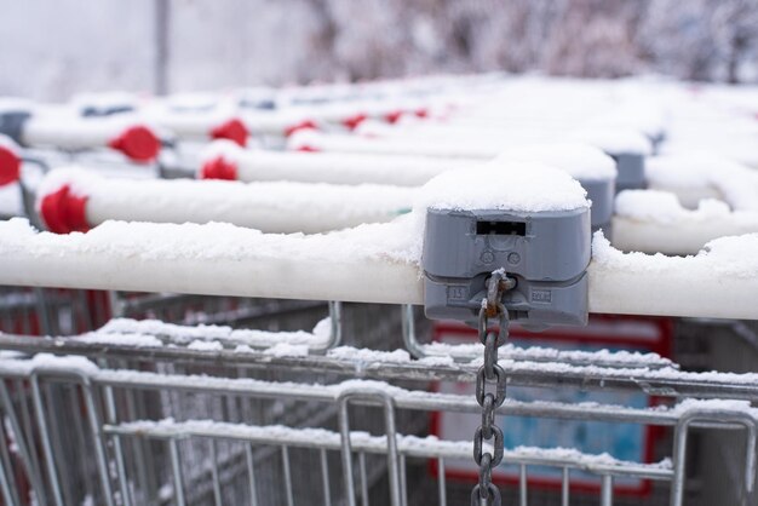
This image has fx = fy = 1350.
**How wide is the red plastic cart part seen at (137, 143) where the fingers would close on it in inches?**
2 inches or so.

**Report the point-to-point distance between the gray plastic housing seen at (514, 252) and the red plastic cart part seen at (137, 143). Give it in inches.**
It's about 25 inches.

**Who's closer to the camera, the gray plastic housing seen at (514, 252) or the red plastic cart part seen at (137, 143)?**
I'd say the gray plastic housing.

